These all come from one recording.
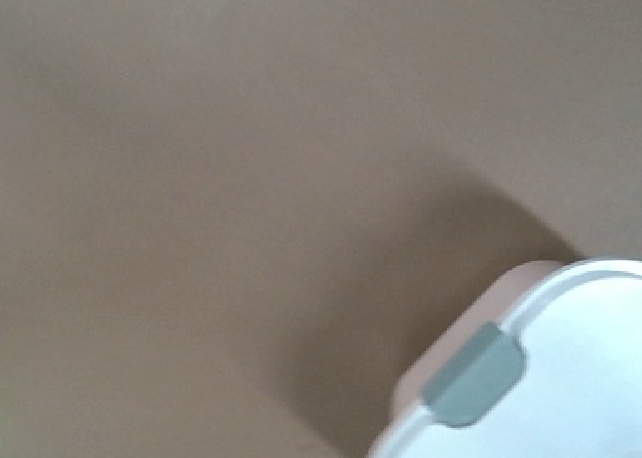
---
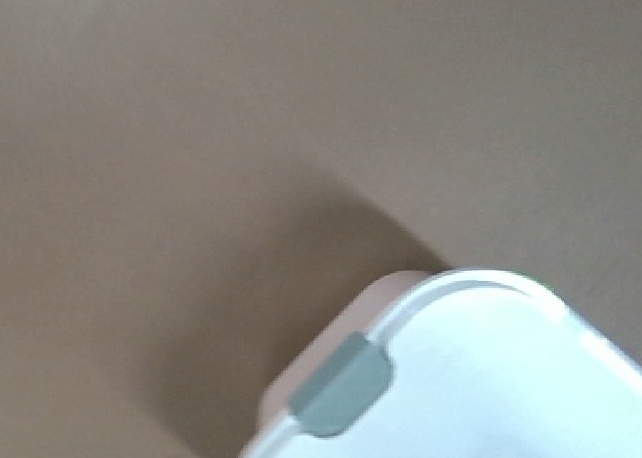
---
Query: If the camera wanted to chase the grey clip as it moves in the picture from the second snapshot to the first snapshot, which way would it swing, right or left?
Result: right
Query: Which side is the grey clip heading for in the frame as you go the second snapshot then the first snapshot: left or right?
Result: right
